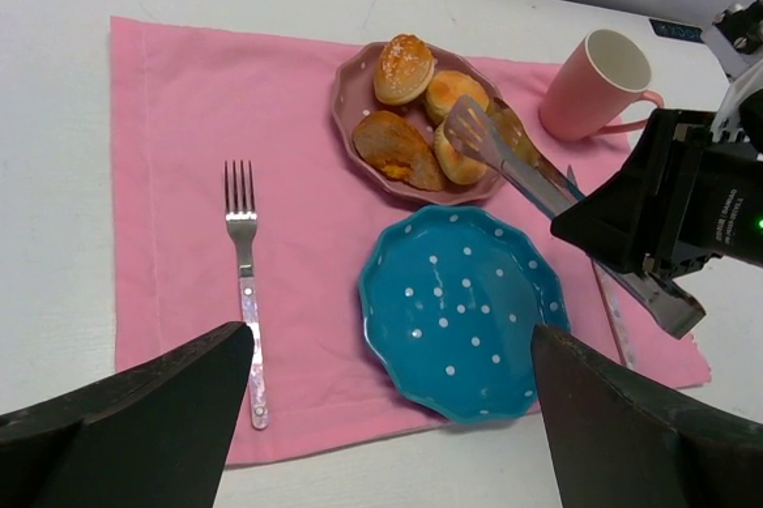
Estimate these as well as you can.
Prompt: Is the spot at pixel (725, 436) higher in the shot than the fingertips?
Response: No.

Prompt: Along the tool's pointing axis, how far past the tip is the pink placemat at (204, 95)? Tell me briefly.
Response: Estimated 33.0 centimetres.

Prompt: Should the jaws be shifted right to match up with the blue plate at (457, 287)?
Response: Yes

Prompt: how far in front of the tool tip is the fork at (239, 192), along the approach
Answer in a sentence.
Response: It's 24.5 centimetres.

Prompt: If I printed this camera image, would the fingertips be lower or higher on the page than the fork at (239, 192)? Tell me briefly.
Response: The fingertips are lower in the camera image.

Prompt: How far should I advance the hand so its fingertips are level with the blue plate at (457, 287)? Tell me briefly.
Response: Roughly 20.4 centimetres ahead of the tips.

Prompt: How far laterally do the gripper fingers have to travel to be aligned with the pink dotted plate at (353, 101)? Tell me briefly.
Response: Looks like 5.1 centimetres left.

